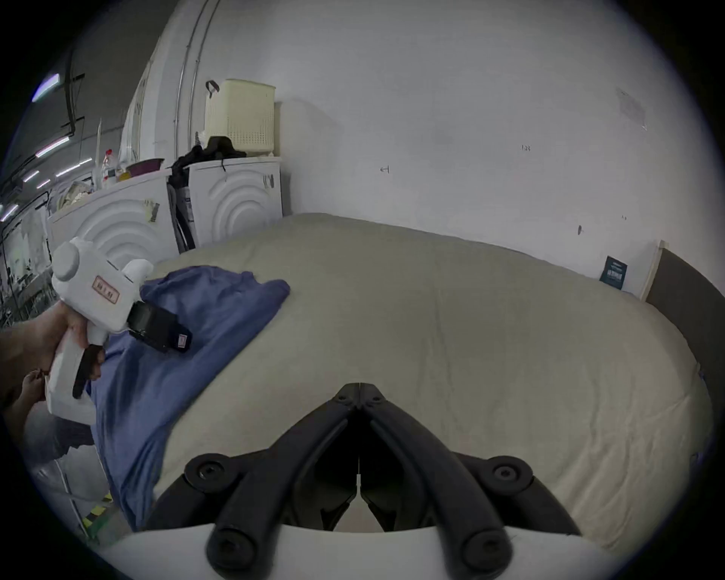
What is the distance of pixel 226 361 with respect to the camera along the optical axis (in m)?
0.236

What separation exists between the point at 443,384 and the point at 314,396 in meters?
0.146

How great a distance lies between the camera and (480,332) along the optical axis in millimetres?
306

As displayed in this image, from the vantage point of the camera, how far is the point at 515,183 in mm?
700

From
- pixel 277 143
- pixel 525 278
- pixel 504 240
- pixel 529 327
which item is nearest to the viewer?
pixel 529 327

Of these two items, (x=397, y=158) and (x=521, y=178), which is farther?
(x=397, y=158)

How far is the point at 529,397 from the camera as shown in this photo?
0.629ft

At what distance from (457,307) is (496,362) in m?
0.138

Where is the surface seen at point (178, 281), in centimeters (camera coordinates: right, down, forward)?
(-42.9, -2.0, 38.1)

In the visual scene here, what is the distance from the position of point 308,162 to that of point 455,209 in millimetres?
867

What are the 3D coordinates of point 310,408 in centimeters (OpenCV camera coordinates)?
(-5.4, 12.2, 19.6)

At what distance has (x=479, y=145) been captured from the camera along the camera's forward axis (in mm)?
699

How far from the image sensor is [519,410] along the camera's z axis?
0.180 m

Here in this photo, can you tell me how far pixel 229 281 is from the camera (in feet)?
1.346

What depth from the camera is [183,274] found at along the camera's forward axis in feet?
1.348

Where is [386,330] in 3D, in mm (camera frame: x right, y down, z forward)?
(35, 58, 308)

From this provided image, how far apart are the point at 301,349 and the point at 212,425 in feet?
0.486

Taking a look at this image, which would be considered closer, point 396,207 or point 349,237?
point 349,237

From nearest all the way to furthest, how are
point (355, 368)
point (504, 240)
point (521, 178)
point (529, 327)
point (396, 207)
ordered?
point (355, 368)
point (529, 327)
point (521, 178)
point (504, 240)
point (396, 207)

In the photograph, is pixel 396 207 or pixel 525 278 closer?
pixel 525 278

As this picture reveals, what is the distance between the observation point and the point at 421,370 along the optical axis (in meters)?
0.244

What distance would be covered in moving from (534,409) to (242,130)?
1.465m

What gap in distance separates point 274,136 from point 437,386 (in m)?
1.581
